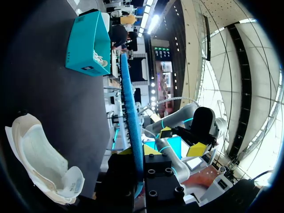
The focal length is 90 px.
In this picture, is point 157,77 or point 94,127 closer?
point 94,127

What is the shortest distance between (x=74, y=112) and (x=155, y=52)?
7134 millimetres

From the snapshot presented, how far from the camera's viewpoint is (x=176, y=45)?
17.556 ft

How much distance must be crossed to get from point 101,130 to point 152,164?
2.587ft

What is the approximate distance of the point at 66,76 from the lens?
0.945 feet

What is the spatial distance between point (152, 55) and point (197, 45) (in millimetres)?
3320

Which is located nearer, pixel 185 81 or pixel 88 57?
pixel 88 57

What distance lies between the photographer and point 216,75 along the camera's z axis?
3.77m

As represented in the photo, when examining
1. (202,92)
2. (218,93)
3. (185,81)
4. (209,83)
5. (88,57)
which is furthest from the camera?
(185,81)

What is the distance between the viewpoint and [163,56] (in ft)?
19.91

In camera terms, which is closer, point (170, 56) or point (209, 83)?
point (209, 83)

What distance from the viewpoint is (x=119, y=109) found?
7.265ft

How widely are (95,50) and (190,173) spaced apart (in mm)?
3320

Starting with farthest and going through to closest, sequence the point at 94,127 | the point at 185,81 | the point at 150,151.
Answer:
the point at 185,81 → the point at 94,127 → the point at 150,151

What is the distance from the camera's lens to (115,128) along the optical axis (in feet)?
16.54

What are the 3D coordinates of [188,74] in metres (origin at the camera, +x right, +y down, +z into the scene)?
(2.969, -2.115, 5.024)

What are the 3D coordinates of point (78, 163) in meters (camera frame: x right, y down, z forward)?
(-0.285, 0.249, 0.302)

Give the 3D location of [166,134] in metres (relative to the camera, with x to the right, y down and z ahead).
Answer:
(0.066, 0.067, 0.230)

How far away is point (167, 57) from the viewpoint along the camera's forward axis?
19.990ft

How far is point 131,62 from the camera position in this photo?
6022mm

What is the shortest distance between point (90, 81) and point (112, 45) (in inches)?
62.96

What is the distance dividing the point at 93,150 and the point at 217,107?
18.626 feet

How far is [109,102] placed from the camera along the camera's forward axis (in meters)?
3.95
